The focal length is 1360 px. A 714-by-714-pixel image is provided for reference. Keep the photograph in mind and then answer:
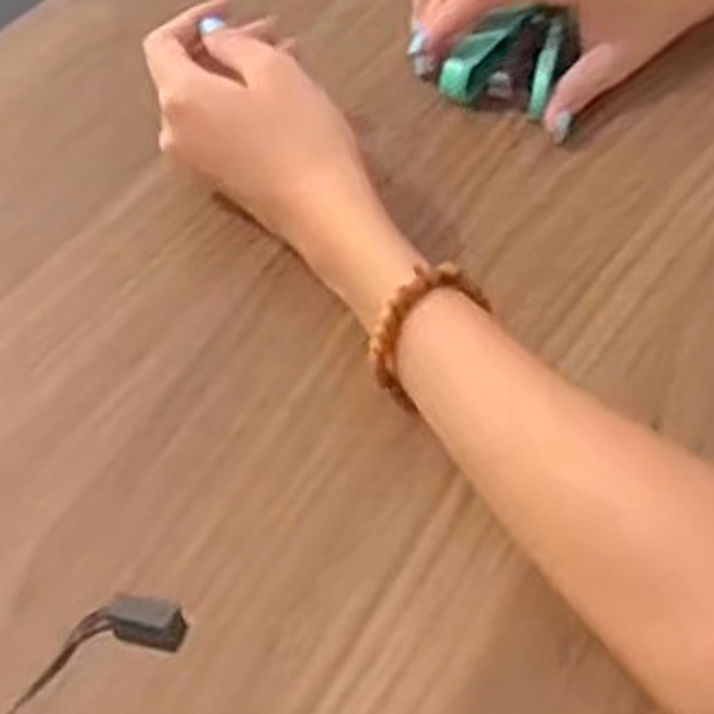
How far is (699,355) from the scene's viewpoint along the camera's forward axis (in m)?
0.493

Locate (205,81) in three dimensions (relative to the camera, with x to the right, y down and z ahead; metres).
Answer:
(-0.056, -0.102, 0.499)

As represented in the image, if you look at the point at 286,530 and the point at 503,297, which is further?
the point at 503,297

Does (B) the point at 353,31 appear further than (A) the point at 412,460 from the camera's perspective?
Yes

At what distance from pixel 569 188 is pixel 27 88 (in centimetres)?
23.0

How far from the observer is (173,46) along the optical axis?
523 millimetres

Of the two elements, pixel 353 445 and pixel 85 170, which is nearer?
pixel 353 445

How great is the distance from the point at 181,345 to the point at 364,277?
0.068 m

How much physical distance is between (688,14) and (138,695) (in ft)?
1.350

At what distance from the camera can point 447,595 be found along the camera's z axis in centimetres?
40.6

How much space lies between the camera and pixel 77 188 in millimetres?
519

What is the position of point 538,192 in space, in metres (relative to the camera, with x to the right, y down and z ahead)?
(0.074, -0.067, 0.551)

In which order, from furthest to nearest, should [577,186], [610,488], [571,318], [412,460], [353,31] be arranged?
[353,31]
[577,186]
[571,318]
[412,460]
[610,488]

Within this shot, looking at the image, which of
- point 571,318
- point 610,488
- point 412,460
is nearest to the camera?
point 610,488

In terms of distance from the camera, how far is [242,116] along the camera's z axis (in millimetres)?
492

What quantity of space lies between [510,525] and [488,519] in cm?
1.1

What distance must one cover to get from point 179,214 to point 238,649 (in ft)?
0.612

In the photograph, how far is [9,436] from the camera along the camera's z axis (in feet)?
1.435

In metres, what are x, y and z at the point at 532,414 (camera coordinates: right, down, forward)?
(0.053, 0.017, 0.411)

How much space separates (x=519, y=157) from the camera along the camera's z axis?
57.0 cm

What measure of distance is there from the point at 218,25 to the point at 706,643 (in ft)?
1.031

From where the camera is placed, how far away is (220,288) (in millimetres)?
490

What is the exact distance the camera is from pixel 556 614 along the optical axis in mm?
397
